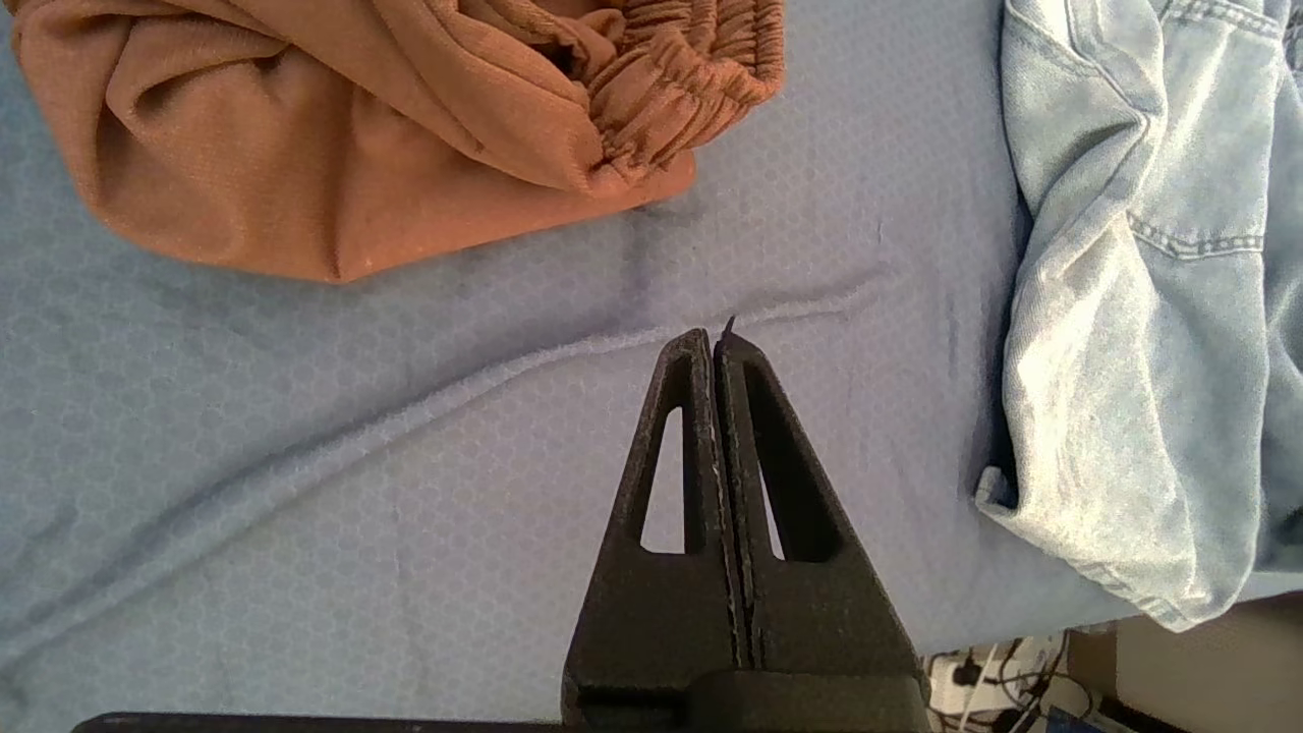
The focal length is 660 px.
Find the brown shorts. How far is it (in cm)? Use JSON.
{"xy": [355, 132], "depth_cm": 20.8}
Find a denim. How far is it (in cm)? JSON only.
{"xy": [1120, 305], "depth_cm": 37.7}
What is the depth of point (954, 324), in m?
0.36
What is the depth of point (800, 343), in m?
0.32
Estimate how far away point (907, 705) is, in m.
0.06
